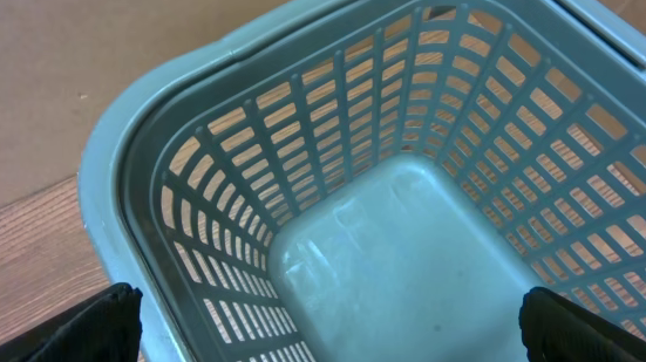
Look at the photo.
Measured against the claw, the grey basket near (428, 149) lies right.
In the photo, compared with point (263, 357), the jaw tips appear higher.
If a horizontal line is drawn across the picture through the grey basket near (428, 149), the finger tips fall below it.
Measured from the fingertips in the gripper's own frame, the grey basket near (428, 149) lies 9.8 cm right, 9.1 cm down and 33.1 cm forward.
